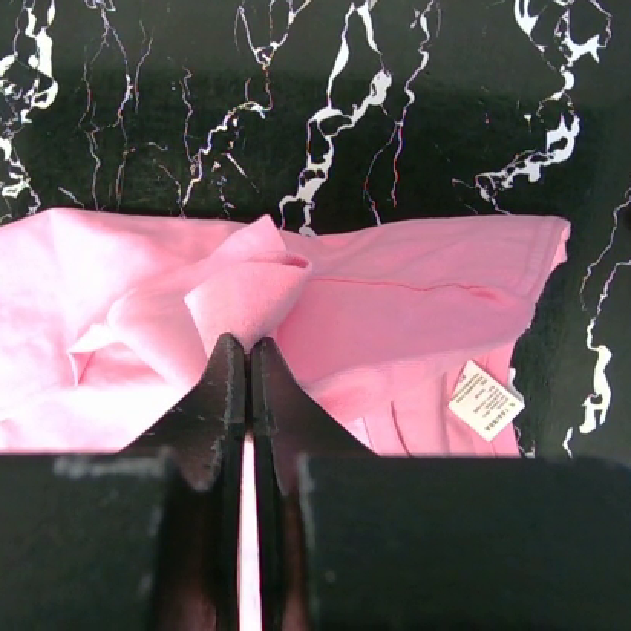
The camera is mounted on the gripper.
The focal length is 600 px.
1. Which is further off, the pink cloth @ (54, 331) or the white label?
The pink cloth.
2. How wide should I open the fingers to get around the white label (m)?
0.040 meters.
